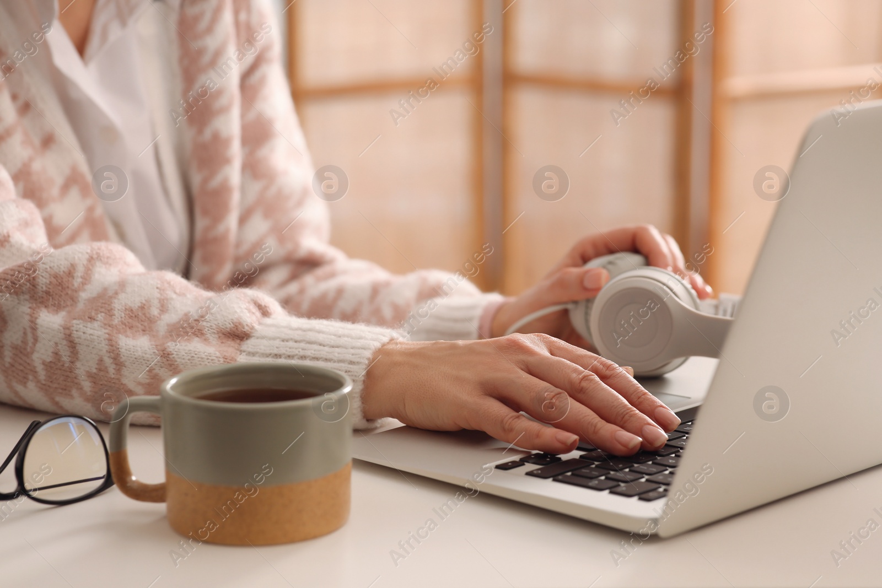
> Depth of the laptop keyboard at pixel x=612, y=467 from the viewer? Give it in millimetres. Number only.
560
> How much farther off is the eyeglass lens at pixel x=64, y=460 than the ceramic mug at pixel x=248, y=453? Give it in millimetres. Number only.
77
> What's the camera depth reading for the headphones at pixel x=643, y=317? Give it in millimetres. Number only.
743
> How far away does the spot at pixel x=150, y=28 sit from the point where this was shot? Give it in millimetres. Number only.
989
